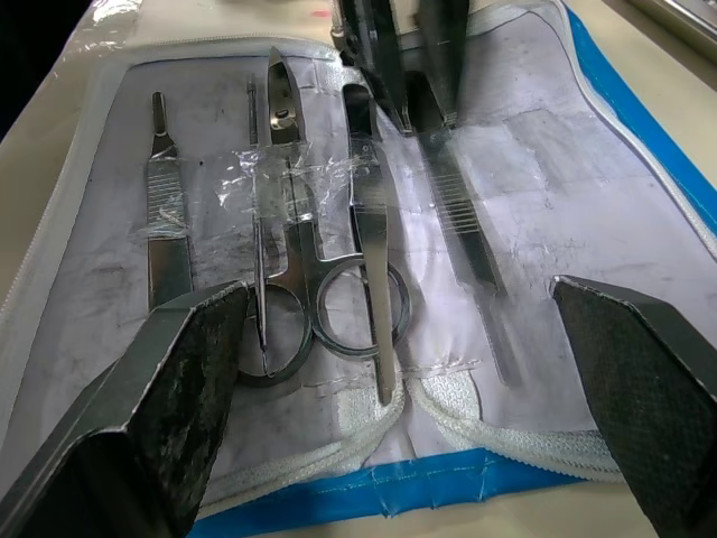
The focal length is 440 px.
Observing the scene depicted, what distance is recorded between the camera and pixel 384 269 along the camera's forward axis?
0.341 ft

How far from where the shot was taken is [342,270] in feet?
0.351

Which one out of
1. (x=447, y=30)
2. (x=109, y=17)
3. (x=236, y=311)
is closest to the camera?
(x=236, y=311)

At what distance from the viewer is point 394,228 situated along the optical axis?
11.5 centimetres

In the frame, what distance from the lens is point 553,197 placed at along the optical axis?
117mm

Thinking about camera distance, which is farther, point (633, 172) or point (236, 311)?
point (633, 172)

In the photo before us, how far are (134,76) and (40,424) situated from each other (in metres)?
0.121

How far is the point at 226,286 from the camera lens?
93 mm

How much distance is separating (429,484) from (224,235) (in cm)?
7.6

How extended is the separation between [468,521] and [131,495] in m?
0.057

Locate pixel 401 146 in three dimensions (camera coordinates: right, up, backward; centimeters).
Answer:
(1.3, 3.6, -13.3)

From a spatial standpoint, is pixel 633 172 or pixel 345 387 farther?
pixel 633 172

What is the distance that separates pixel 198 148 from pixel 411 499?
11.2 centimetres

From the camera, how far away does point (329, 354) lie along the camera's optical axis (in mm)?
96

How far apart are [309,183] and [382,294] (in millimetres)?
42

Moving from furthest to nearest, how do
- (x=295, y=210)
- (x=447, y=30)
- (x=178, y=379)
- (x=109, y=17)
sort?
1. (x=109, y=17)
2. (x=447, y=30)
3. (x=295, y=210)
4. (x=178, y=379)

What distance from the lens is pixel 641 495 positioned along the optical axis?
68mm

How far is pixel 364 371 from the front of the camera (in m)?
0.094

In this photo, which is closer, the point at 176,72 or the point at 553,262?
the point at 553,262

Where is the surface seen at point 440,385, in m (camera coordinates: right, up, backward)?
(0.017, -0.025, -0.091)

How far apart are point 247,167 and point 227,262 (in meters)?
0.033

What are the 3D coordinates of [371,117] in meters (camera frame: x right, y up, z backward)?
(0.004, 0.047, -0.138)

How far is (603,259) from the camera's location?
0.347 feet
